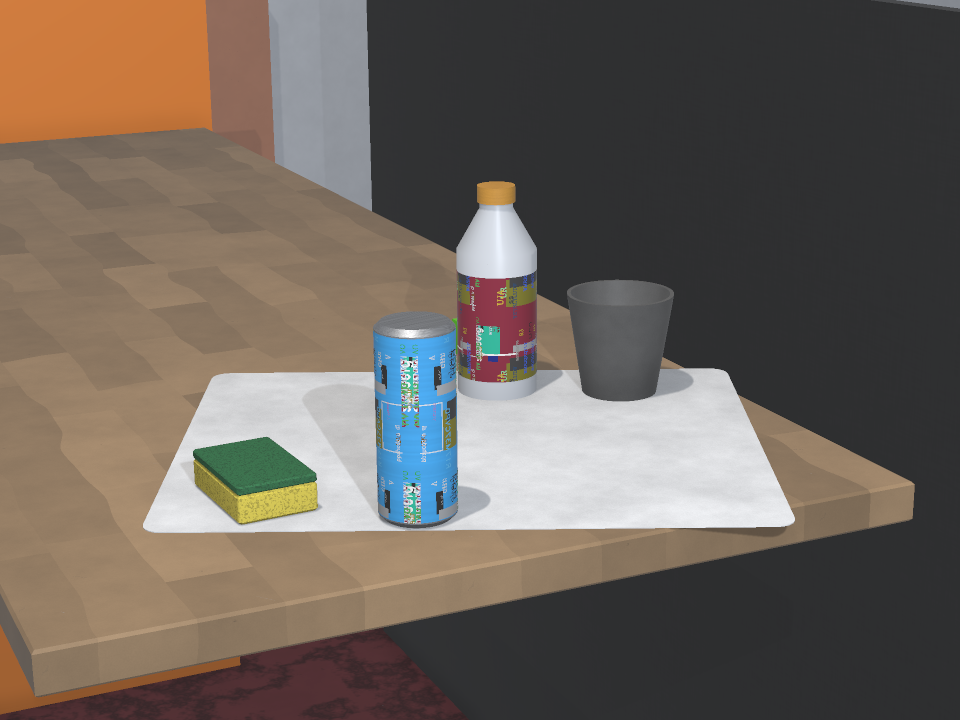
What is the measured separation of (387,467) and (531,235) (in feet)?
4.10

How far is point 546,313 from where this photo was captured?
167.0cm

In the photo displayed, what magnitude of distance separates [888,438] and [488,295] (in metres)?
0.52

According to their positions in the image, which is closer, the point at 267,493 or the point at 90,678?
the point at 90,678

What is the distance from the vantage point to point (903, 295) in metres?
1.67

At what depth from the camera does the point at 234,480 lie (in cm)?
117.3

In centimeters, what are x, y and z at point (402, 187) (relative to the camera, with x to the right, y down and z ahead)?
(-12.0, -26.7, 276.6)

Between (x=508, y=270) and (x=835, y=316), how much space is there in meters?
0.51

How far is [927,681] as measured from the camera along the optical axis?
1709 mm

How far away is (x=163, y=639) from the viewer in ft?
3.36

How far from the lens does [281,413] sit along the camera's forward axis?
1391 millimetres

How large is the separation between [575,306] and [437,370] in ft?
0.96

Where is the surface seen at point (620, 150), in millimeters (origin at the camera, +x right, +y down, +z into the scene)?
(167, -249, 2122)

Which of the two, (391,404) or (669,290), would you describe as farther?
(669,290)

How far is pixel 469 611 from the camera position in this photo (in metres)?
2.74

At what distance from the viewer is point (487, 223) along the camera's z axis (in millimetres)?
1391

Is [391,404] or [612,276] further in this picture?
[612,276]

